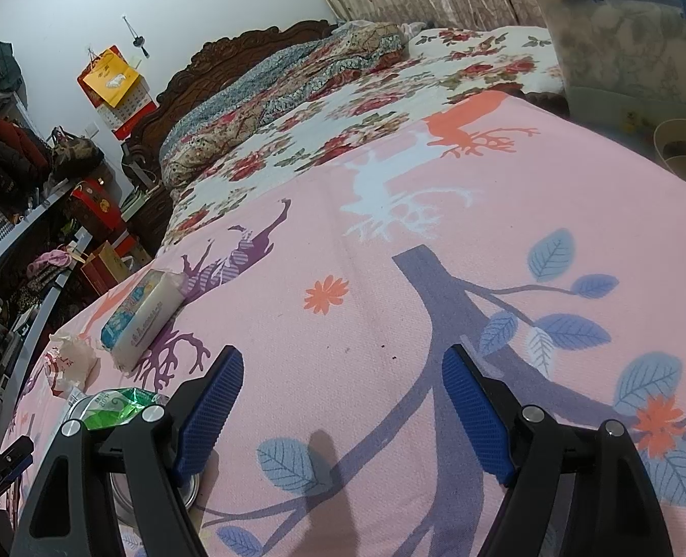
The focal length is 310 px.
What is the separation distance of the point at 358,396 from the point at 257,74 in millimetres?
2056

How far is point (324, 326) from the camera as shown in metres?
0.19

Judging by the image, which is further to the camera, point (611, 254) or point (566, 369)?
point (611, 254)

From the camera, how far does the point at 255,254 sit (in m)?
0.29

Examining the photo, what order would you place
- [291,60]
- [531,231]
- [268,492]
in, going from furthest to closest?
[291,60]
[531,231]
[268,492]

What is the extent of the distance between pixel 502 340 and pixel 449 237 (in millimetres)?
86

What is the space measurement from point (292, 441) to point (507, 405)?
4.19 inches

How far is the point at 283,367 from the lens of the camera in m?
0.18

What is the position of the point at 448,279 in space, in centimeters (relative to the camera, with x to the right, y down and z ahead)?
(6.0, 0.1, 17.3)

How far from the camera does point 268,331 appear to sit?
0.677ft

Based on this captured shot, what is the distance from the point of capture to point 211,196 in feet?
2.66

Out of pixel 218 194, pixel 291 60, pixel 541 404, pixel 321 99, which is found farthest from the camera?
pixel 291 60

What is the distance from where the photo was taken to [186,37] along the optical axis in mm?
1499

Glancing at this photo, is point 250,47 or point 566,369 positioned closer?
point 566,369

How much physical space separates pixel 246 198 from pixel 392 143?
37.6 centimetres

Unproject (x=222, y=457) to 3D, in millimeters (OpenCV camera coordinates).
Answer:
(-67, 101, 147)

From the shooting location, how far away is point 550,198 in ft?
0.58

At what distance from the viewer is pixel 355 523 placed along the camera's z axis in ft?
0.33

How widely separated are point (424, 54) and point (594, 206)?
1.27 metres

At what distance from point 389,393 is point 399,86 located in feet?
3.10

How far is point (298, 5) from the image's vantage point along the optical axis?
1.65m

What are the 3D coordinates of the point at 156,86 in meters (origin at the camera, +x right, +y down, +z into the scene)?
(-1.301, -1.334, 1.596)
